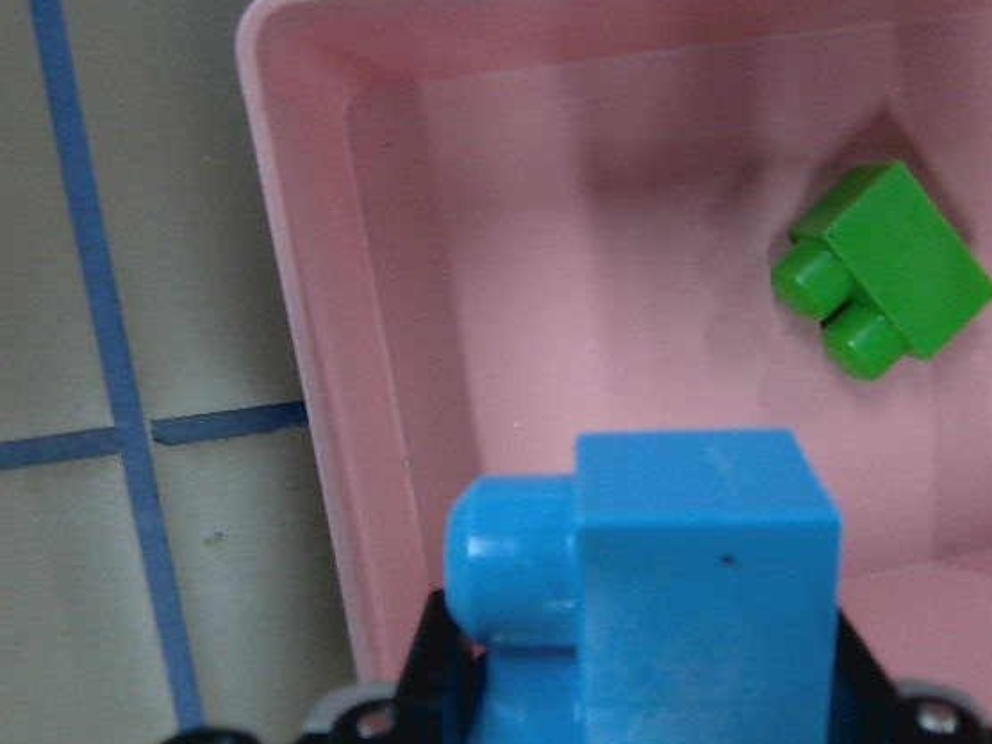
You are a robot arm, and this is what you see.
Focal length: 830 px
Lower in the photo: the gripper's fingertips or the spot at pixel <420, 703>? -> The spot at pixel <420, 703>.
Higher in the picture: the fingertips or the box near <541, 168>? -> The box near <541, 168>.
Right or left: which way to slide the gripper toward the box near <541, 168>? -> Left.
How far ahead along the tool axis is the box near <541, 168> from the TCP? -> 15.2 centimetres.
